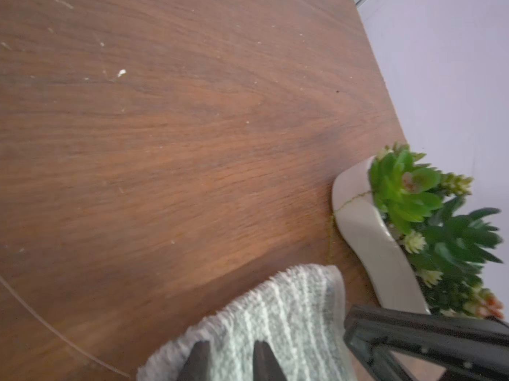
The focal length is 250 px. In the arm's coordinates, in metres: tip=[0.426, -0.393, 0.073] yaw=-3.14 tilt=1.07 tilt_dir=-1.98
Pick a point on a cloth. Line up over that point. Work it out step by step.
Cloth: at (291, 313)
Going straight down, the gripper lands at: (187, 335)
Error right in the image ≈ 0.064 m
Error up in the image ≈ 0.011 m
Image right, in the arm's axes = (cos(yaw), sin(yaw)) = (cos(-3.14), sin(-3.14)) = (-1.000, -0.002)
Image up, in the arm's axes = (-sin(yaw), cos(yaw)) = (0.002, -1.000)
Move = error right * image right + error up * image up = 0.064 * (-1.000, -0.002) + 0.011 * (0.002, -1.000) = (-0.064, -0.011) m
New position = tip + move = (0.426, -0.393) + (-0.064, -0.011) = (0.362, -0.404) m
Distance to move = sqrt((-0.064)^2 + (-0.011)^2) = 0.065 m
Lined up before the move (within 0.02 m)? 0.065 >= 0.02, so no
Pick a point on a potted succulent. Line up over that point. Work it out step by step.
Potted succulent: at (422, 246)
Going straight down, the gripper lands at: (187, 335)
Error right in the image ≈ 0.169 m
Error up in the image ≈ 0.056 m
Image right, in the arm's axes = (cos(yaw), sin(yaw)) = (cos(-3.14), sin(-3.14)) = (-1.000, -0.002)
Image up, in the arm's axes = (-sin(yaw), cos(yaw)) = (0.002, -1.000)
Move = error right * image right + error up * image up = 0.169 * (-1.000, -0.002) + 0.056 * (0.002, -1.000) = (-0.169, -0.056) m
New position = tip + move = (0.426, -0.393) + (-0.169, -0.056) = (0.257, -0.449) m
Distance to move = sqrt((-0.169)^2 + (-0.056)^2) = 0.178 m
Lined up before the move (within 0.02 m)? 0.178 >= 0.02, so no
